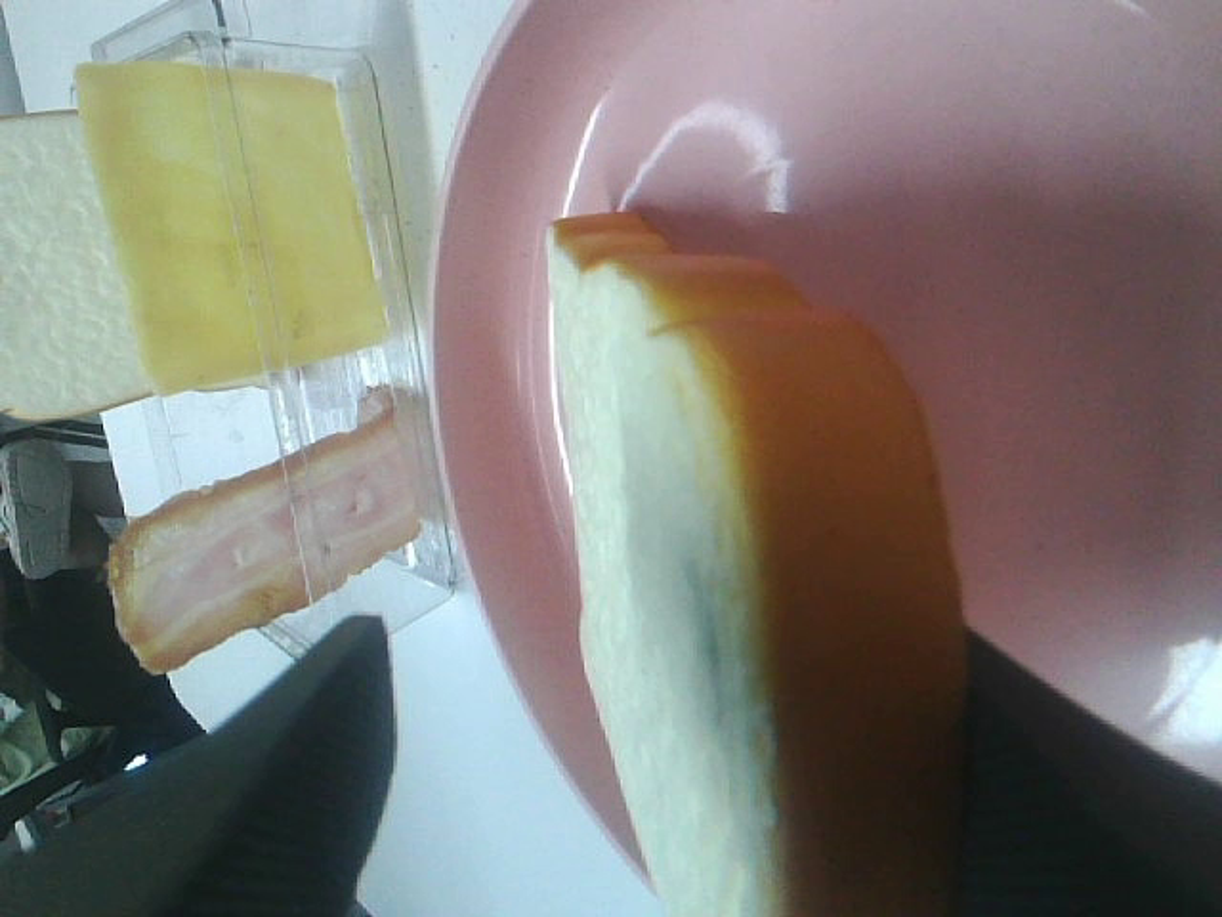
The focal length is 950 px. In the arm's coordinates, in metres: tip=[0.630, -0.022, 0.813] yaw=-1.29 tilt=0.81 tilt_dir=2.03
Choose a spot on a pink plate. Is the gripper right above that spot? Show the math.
Pink plate: at (986, 176)
Spot straight below the gripper: (914, 463)
Error right in the image ~ 0.001 m
Error up in the image ~ 0.050 m
Image right, in the arm's axes = (cos(yaw), sin(yaw)) = (cos(-1.29), sin(-1.29)) = (0.277, -0.961)
Image up, in the arm's axes = (-sin(yaw), cos(yaw)) = (0.961, 0.277)
Move = error right * image right + error up * image up = 0.001 * (0.277, -0.961) + 0.050 * (0.961, 0.277) = (0.048, 0.013) m
Goal = tip + move = (0.630, -0.022) + (0.048, 0.013) = (0.678, -0.009) m
Length of the move = sqrt(0.048**2 + 0.013**2) = 0.050 m
Lined up (within 0.02 m)? 0.050 >= 0.02, so no
